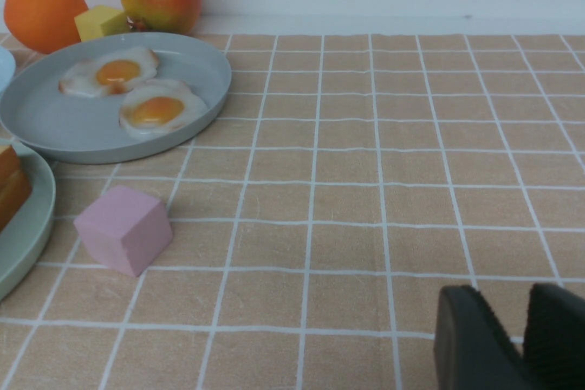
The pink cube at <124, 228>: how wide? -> roughly 5.3 centimetres
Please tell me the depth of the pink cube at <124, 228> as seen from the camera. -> 26.9 centimetres.
